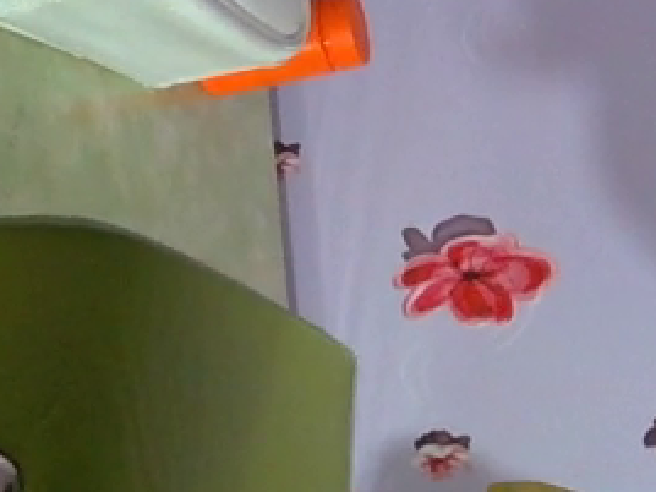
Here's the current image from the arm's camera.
How far into the scene is the point at (417, 260), counting from the camera (cm)? A rough figure will do. Number only. 79
please estimate depth for the point at (622, 94)
I need it in cm. A rough figure will do. Number only. 76
Let me know the depth of the point at (348, 265). I need it in cm. A rough figure will do. Number only. 80
what depth is the point at (111, 463) at
I need it in cm. A rough figure will do. Number only. 8
Would you say the point at (74, 422) or the point at (429, 175) is farther from the camera? point at (429, 175)
What's the distance to the point at (596, 356) from the camera position (cm)? A rough figure will do. Number only. 74
Measure how far the point at (429, 175) and the point at (596, 356) are from each other. I need it in cm. A rough figure will do. Number only. 19
